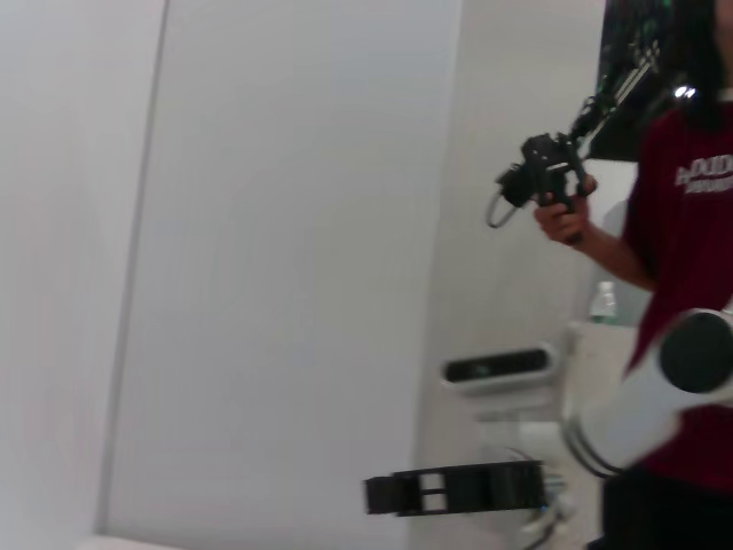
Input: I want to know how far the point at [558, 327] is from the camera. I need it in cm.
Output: 168.5
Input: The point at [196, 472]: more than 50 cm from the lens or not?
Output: yes
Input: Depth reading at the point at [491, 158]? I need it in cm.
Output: 176.8
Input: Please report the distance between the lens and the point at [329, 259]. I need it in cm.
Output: 90.9
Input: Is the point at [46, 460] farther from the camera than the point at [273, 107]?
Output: no
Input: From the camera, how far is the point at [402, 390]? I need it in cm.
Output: 91.8
